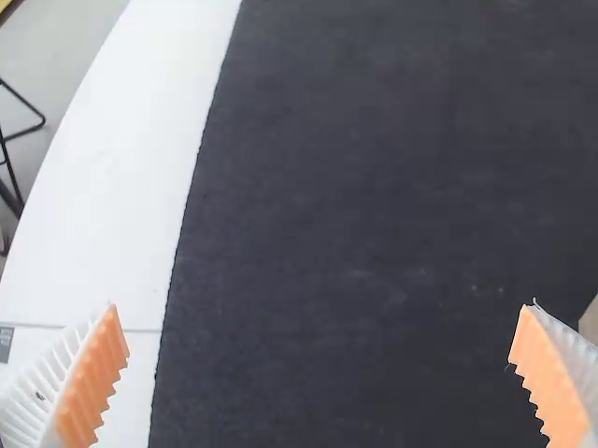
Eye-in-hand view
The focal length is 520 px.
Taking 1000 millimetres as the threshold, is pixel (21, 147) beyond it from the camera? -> yes
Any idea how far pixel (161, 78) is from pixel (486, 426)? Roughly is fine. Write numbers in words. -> six hundred thirty-five millimetres
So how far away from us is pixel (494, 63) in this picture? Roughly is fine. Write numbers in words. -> six hundred thirty-eight millimetres
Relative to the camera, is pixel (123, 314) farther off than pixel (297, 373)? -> yes
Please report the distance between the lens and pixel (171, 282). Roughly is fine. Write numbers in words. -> four hundred eighty-nine millimetres
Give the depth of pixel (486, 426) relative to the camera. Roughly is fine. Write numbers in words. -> three hundred seventy-eight millimetres
